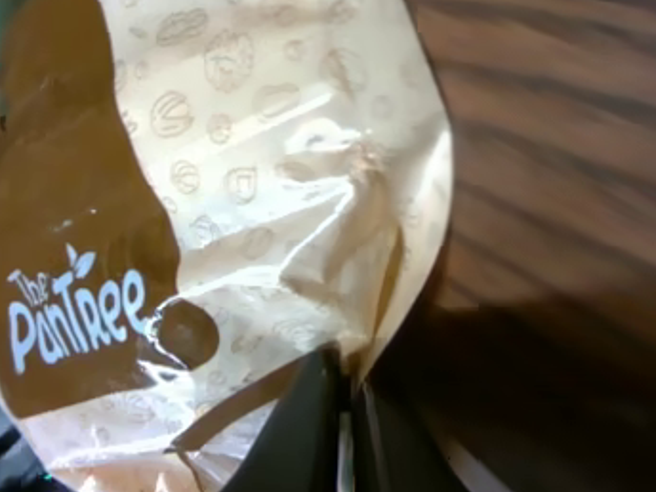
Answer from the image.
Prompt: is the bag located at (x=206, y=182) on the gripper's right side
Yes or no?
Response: No

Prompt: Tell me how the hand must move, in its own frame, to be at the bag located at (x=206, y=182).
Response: Left: 0.9 inches, up: 1.1 inches and forward: 0.5 inches

